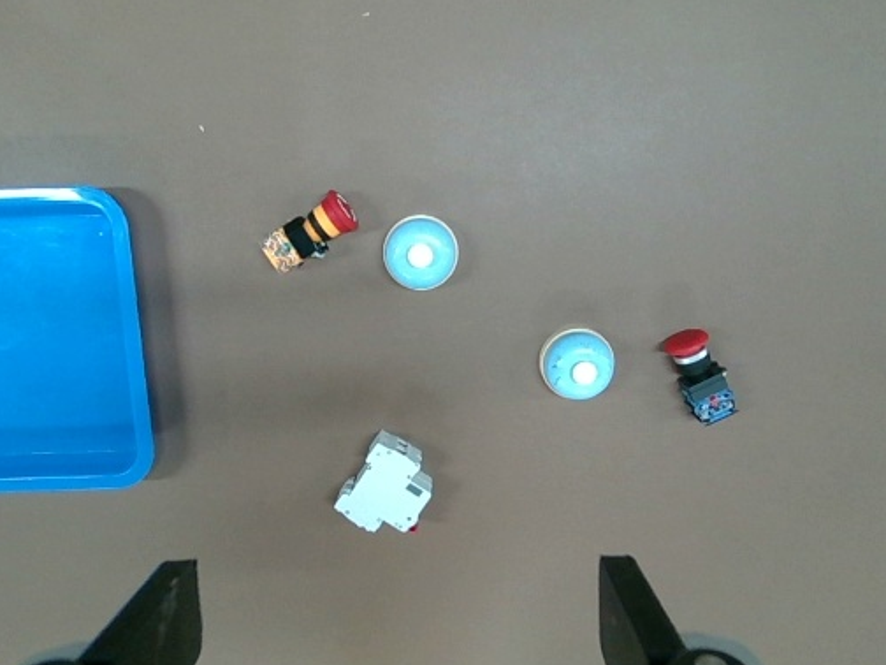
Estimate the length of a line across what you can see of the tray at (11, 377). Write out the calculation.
Actual size ≈ 26.1 cm
Edge pixels: (7, 191), (16, 490)
Apparent size = √((16 − 7)² + (490 − 191)²) = 299 px
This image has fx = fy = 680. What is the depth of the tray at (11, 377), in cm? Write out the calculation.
Distance = focal length × actual size / apparent size = 680 × 26.1 / 299 = 59.4 cm
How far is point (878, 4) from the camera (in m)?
0.546
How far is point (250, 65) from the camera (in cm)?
56.1
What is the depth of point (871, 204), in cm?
57.4
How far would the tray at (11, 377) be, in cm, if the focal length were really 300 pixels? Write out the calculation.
Distance = focal length × actual size / apparent size = 300 × 26.1 / 299 = 26.2 cm
